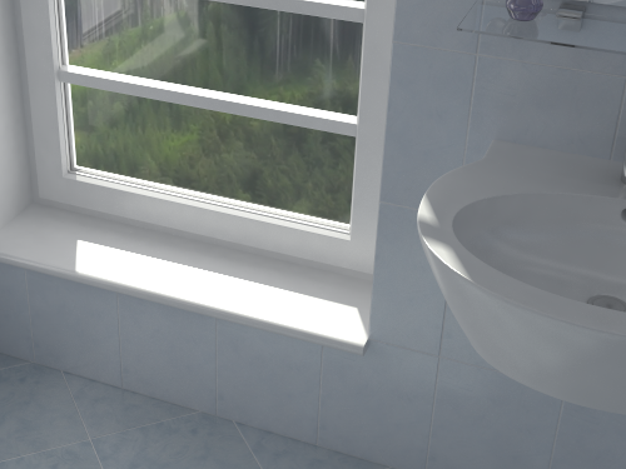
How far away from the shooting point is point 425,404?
2.40 m

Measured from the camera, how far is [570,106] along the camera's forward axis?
1971 mm

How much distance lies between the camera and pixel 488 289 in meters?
1.62

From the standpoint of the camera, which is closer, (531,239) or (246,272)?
(531,239)

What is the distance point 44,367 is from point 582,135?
1.47 meters

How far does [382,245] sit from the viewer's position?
7.35ft

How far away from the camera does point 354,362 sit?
2411mm

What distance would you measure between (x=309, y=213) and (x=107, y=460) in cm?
72

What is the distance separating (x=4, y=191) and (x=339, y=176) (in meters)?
0.84

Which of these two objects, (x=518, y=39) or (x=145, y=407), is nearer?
(x=518, y=39)

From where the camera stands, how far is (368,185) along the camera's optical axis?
7.92 ft

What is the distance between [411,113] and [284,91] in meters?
0.40

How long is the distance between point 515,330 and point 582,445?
2.52 ft

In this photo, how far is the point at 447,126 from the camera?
81.4 inches

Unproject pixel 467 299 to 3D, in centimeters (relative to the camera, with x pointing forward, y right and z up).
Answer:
(168, 23, -10)

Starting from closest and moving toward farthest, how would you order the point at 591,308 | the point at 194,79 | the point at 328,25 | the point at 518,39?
the point at 591,308
the point at 518,39
the point at 328,25
the point at 194,79

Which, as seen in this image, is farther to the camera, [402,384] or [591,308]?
[402,384]

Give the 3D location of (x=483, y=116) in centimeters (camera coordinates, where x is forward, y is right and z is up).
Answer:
(203, 31, 21)

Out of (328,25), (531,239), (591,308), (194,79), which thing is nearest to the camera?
(591,308)

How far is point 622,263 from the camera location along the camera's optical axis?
6.24 ft

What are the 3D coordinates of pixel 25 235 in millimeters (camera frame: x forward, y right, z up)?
(2661, -700, -3)

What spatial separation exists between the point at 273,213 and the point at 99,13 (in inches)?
23.7

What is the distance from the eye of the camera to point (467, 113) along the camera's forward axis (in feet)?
6.70
